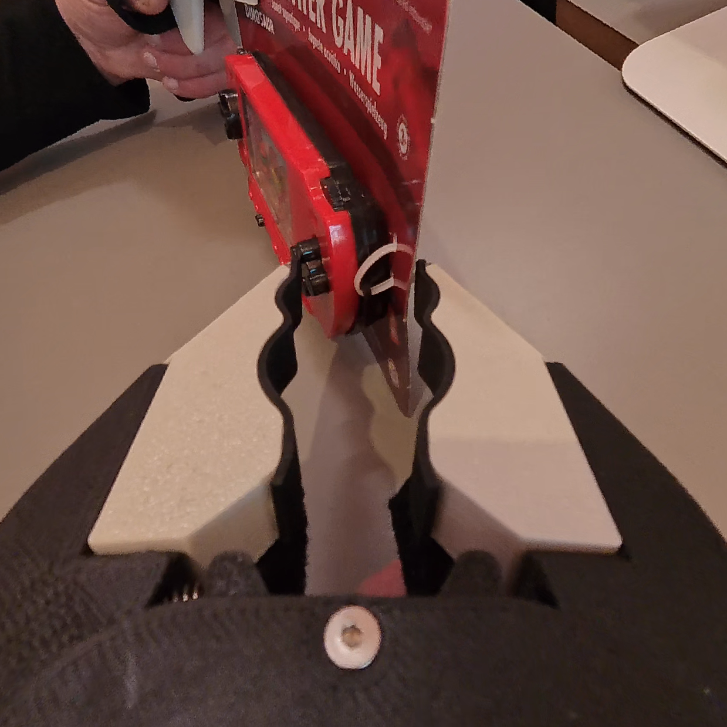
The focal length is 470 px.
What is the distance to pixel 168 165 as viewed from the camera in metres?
0.33

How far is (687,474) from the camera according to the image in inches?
6.10

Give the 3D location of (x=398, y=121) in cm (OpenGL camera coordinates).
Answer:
(0.9, 6.3, -11.4)

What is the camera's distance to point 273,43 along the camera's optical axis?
0.607 ft

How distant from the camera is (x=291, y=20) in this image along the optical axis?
161mm

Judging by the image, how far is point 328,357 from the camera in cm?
21.5

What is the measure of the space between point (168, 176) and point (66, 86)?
0.11m

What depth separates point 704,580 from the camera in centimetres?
6.3

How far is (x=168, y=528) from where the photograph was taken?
0.07m

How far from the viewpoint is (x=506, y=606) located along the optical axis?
5.6cm

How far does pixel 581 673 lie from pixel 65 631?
0.181 feet

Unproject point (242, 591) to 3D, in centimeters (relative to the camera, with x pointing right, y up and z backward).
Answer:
(-1.5, -2.6, -6.0)

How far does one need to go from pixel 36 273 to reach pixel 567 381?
0.35m

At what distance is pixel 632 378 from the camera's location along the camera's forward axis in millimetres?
172

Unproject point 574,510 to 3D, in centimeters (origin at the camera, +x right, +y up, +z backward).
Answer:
(2.9, -2.0, -7.0)
